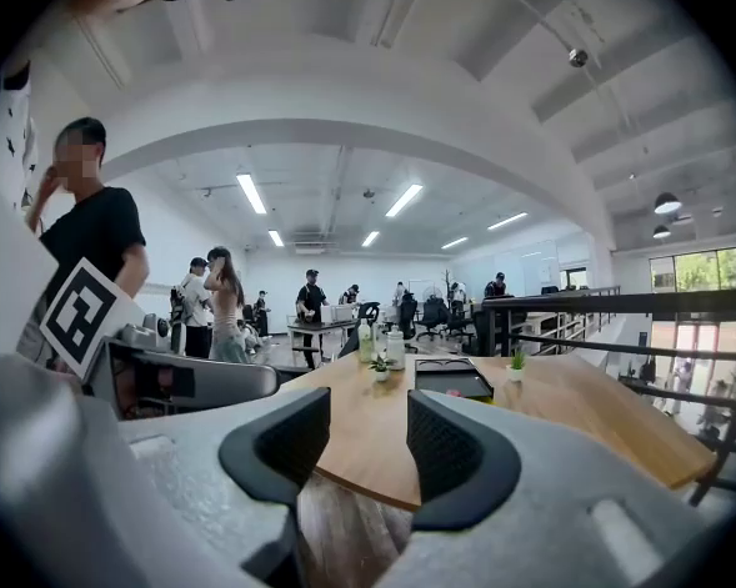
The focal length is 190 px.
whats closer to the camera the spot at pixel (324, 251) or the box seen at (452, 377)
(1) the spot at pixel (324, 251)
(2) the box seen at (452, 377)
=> (2) the box seen at (452, 377)
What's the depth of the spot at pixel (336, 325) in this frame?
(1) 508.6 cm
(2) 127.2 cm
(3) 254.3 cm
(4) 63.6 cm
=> (3) 254.3 cm
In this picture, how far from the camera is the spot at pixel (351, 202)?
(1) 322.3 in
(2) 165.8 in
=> (2) 165.8 in
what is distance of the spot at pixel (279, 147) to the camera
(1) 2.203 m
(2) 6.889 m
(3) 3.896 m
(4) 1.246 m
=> (1) 2.203 m
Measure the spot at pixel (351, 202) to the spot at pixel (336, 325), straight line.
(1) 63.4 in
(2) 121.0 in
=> (2) 121.0 in
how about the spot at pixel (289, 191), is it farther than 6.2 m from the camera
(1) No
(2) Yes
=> (1) No
